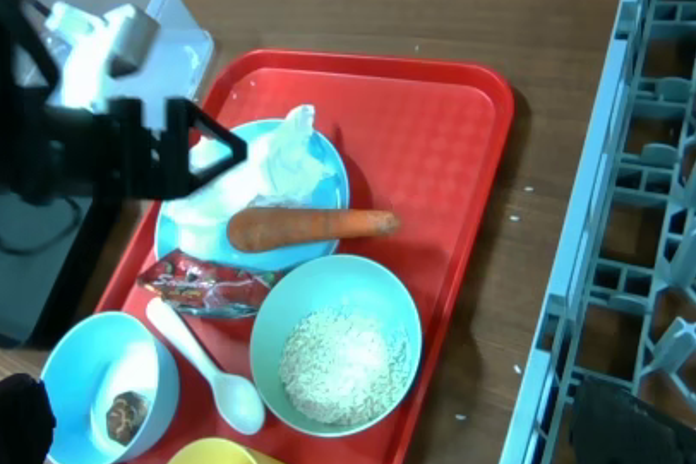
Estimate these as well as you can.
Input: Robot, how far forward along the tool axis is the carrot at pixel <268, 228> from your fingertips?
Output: The carrot at pixel <268, 228>: 30.8 cm.
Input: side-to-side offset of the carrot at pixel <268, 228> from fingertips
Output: Roughly 3.1 cm left for the carrot at pixel <268, 228>.
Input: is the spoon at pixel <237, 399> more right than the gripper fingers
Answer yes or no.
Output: no
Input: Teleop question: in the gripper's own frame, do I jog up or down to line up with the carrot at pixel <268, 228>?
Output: In the tool frame, pointing straight at the carrot at pixel <268, 228> requires the gripper to move down.
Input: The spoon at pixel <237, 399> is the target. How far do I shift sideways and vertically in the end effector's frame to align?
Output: To center the spoon at pixel <237, 399> on the tool axis, the gripper moves 5.2 cm left and 23.2 cm down.
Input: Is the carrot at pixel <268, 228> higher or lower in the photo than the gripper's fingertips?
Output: The carrot at pixel <268, 228> is higher in the photo.
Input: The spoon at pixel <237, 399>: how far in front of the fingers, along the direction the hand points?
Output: The spoon at pixel <237, 399> is 24.0 cm ahead.
